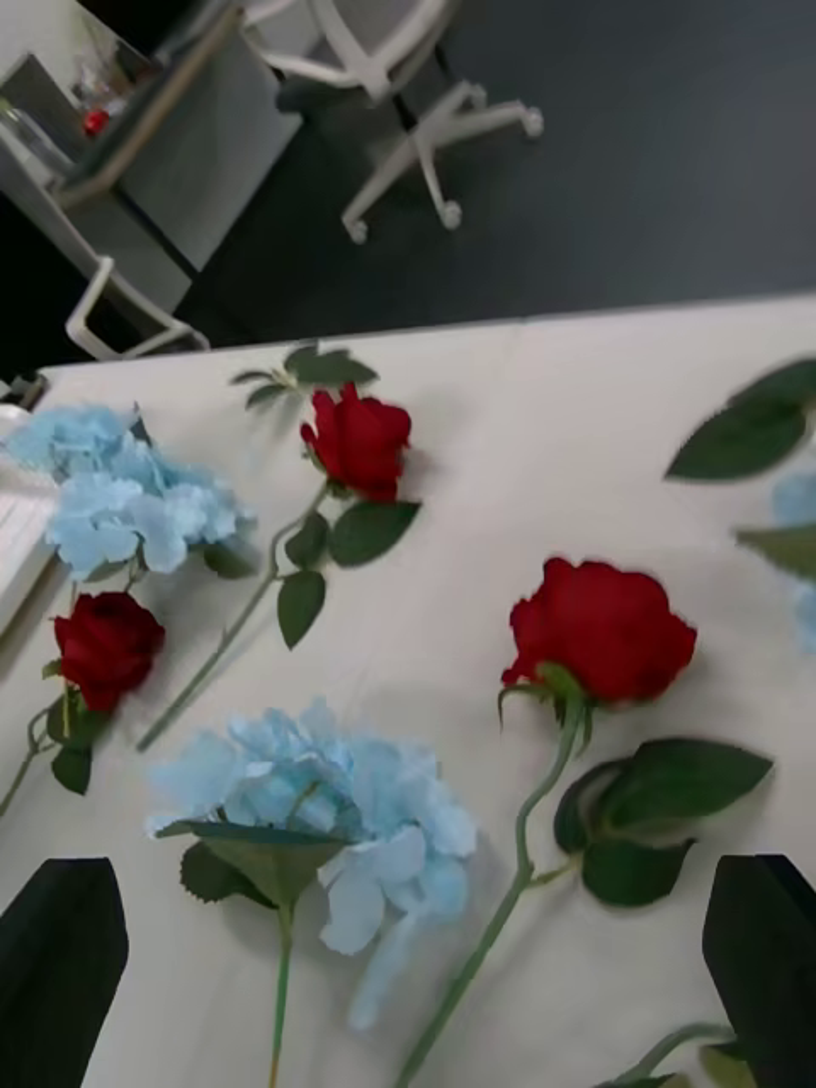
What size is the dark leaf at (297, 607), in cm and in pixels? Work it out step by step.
Actual size ≈ 5.6 cm
Edges: (286, 643), (310, 571)
Size in the image = √((310 - 286)² + (643 - 571)²) = 76 px
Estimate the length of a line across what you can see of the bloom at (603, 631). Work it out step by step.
Actual size ≈ 8.3 cm
Edges: (510, 615), (693, 648)
Size in the image = √((693 - 510)² + (648 - 615)²) = 186 px
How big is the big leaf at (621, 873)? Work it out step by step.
Actual size ≈ 4.1 cm
Edges: (582, 873), (679, 873)
Size in the image = 679 - 582 = 97 px
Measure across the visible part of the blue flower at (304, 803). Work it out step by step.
Actual size ≈ 13.6 cm
Edges: (228, 730), (429, 925)
Size in the image = √((429 - 228)² + (925 - 730)²) = 280 px
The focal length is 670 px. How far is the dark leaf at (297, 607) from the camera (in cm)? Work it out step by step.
Depth = focal length · actual size / size in the image = 670 · 5.6 / 76 = 49.4 cm
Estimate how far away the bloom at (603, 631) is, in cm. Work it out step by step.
Depth = focal length · actual size / size in the image = 670 · 8.3 / 186 = 29.9 cm
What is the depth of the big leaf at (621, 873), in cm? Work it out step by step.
Depth = focal length · actual size / size in the image = 670 · 4.1 / 97 = 28.3 cm
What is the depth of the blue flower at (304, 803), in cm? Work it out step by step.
Depth = focal length · actual size / size in the image = 670 · 13.6 / 280 = 32.5 cm
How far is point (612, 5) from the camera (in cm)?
228.1
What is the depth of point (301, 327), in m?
2.229
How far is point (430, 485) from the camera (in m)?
0.484
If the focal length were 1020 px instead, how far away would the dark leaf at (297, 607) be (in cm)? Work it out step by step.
Depth = focal length · actual size / size in the image = 1020 · 5.6 / 76 = 75.2 cm
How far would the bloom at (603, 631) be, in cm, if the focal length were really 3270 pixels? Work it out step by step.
Depth = focal length · actual size / size in the image = 3270 · 8.3 / 186 = 145.9 cm
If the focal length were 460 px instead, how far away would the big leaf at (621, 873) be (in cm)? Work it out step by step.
Depth = focal length · actual size / size in the image = 460 · 4.1 / 97 = 19.4 cm
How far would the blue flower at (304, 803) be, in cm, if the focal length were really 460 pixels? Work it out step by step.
Depth = focal length · actual size / size in the image = 460 · 13.6 / 280 = 22.3 cm
